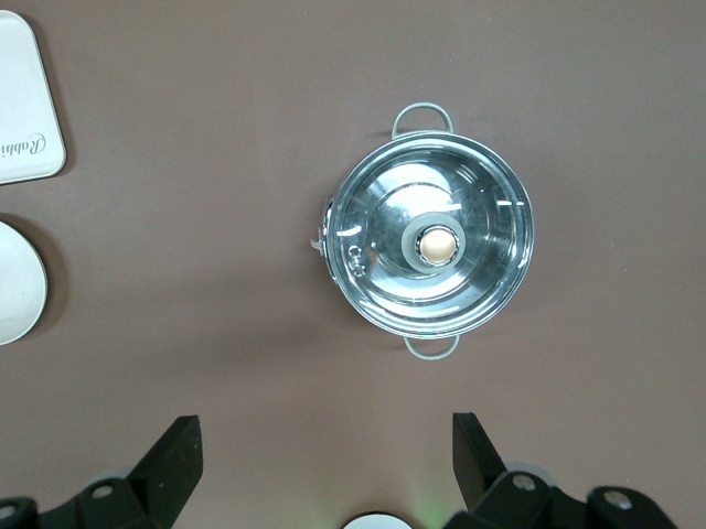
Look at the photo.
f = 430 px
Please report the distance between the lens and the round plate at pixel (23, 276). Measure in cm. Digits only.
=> 63.1
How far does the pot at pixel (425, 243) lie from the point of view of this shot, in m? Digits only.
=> 0.445
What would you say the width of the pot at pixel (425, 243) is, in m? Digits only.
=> 0.238
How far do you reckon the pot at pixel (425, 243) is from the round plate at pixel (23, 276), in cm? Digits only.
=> 59.9
